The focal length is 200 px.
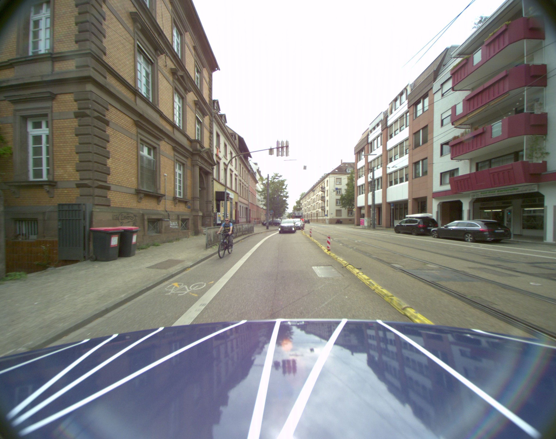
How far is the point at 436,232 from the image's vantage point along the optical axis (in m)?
15.5

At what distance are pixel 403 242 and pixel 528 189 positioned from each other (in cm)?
761

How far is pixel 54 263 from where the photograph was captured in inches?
248

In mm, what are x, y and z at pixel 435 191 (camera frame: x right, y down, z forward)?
(15332, -3010, 19191)

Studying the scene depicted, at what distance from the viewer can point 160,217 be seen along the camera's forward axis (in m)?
9.81

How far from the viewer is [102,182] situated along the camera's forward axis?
6847 mm

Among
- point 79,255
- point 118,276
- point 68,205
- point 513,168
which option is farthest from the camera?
point 513,168

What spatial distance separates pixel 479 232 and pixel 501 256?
16.7ft

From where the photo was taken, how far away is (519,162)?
440 inches

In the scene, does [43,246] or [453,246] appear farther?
[453,246]

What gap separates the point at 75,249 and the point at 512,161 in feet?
75.9

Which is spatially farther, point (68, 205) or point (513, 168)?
point (513, 168)

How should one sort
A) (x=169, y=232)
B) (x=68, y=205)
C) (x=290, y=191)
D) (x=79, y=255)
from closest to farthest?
(x=79, y=255), (x=68, y=205), (x=169, y=232), (x=290, y=191)

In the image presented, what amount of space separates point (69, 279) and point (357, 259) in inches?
351

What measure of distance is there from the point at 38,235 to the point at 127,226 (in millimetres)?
2343

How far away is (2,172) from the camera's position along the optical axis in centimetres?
689

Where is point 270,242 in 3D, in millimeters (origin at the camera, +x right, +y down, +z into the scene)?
(-597, 1510, 13965)

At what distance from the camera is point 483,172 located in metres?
13.1

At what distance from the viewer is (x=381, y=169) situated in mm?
29642

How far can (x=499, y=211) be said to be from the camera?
17.2m

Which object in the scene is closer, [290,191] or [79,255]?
[79,255]

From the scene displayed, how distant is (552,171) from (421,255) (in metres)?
10.2

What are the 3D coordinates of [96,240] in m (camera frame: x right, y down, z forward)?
(-5.63, 0.59, 6.02)
